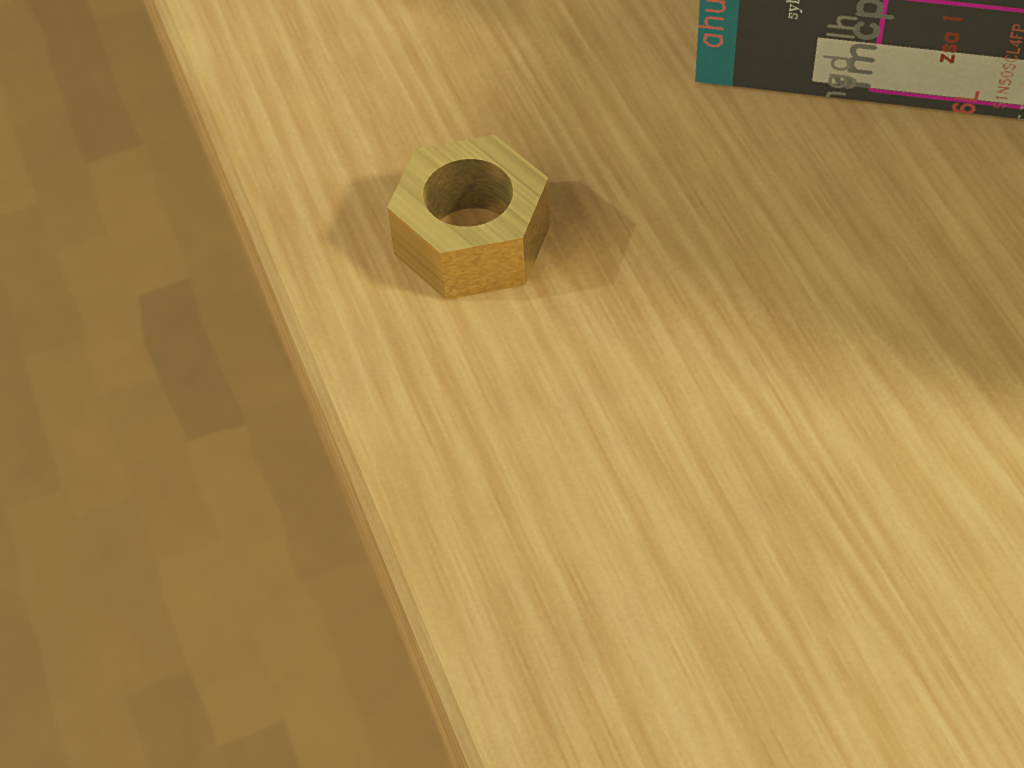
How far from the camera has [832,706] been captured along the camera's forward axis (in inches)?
10.92

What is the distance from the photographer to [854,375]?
314 millimetres

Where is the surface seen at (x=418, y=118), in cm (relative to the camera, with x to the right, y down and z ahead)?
(-1.8, -5.2, 35.4)

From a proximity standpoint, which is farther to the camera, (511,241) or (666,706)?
(511,241)

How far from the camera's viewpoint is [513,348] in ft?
1.050

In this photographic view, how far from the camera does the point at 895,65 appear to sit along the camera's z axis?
34.2 cm

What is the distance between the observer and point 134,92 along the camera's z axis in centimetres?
137.3

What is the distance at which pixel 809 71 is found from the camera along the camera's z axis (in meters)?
0.347

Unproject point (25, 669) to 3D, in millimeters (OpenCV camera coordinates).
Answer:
(-295, 173, 1088)

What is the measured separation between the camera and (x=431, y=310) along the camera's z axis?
1.069 feet

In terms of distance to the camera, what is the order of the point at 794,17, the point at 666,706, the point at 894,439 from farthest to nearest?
the point at 794,17 → the point at 894,439 → the point at 666,706

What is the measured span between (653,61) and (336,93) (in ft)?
0.209

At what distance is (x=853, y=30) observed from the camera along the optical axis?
0.337 metres

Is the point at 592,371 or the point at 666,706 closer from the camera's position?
the point at 666,706

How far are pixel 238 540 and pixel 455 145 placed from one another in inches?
32.81

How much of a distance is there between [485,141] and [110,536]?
0.860 m

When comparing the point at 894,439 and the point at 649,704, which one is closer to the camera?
the point at 649,704

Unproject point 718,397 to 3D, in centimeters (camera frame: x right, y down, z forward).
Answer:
(3.6, 0.2, 31.2)

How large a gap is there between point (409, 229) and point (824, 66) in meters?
0.089

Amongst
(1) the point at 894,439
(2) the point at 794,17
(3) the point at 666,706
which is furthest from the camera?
(2) the point at 794,17

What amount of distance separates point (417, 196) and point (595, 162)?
40 millimetres

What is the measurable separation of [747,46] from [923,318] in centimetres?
6.5

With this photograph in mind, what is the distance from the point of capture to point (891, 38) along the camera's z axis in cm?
33.6
